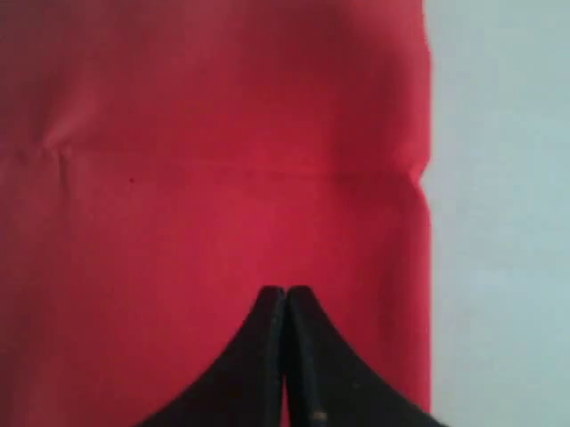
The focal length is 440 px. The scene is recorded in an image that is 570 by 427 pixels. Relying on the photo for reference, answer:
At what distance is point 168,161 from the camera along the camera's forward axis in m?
0.249

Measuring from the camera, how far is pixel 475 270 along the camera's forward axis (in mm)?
224

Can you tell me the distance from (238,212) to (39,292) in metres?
0.112

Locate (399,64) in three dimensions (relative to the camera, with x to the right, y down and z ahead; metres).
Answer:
(0.065, -0.074, 0.247)

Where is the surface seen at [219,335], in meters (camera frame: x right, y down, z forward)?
(-0.032, 0.070, 0.220)

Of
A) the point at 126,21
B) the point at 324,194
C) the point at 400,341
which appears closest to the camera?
the point at 400,341

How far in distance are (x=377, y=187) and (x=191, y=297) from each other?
11.4 cm

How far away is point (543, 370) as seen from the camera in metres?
0.210

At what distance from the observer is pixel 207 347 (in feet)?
0.720

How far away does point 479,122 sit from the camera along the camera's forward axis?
24.9cm

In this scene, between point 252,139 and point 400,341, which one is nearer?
point 400,341

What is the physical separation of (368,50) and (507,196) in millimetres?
109

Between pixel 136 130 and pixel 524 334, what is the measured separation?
23.1 cm

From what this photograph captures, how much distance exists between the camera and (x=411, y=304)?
221 mm

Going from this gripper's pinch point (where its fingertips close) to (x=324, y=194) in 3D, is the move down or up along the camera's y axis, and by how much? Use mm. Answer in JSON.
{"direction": "up", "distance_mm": 35}

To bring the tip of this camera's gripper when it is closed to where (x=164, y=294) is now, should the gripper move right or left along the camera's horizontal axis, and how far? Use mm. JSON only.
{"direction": "left", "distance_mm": 63}

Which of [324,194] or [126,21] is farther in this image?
[126,21]

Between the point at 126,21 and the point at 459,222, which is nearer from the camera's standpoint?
the point at 459,222

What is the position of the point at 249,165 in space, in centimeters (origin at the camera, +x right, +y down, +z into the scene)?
(-1.9, -1.7, 24.4)

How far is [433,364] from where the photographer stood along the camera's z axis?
0.213 metres

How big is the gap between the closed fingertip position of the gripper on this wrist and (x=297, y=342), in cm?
3.1

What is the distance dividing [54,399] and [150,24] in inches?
8.41

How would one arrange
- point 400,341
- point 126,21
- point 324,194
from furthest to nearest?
1. point 126,21
2. point 324,194
3. point 400,341

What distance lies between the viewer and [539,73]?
0.256m

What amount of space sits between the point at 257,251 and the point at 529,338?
0.456 ft

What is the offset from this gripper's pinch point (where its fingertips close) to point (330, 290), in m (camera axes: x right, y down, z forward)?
(0.023, 0.014, 0.104)

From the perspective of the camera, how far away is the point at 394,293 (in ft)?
0.732
